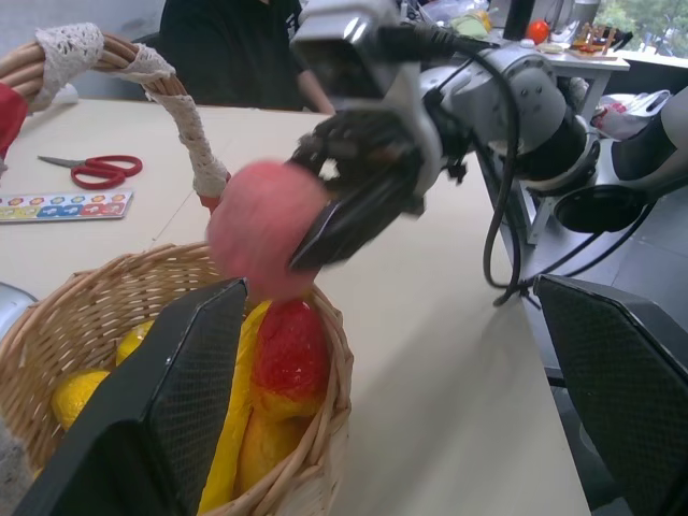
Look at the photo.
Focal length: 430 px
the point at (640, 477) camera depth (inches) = 2.6
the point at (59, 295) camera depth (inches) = 9.9
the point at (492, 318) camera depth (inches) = 15.6
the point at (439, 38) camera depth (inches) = 7.1
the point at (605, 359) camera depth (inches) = 2.9
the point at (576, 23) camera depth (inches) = 41.7
